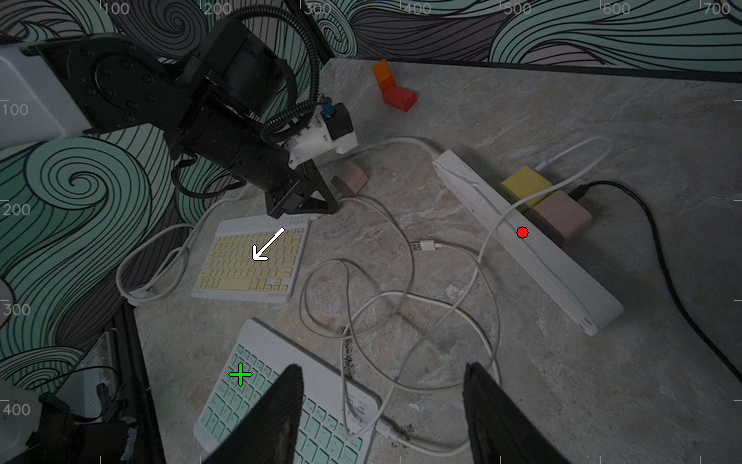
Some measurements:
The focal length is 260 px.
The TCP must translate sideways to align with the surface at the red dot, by 131 millimetres right.
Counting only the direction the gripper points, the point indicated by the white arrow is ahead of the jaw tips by 320 millimetres.
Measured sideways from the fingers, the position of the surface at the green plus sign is 193 millimetres left.
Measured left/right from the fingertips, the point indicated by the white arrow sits 219 millimetres left.
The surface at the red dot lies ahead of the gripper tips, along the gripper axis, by 152 millimetres.
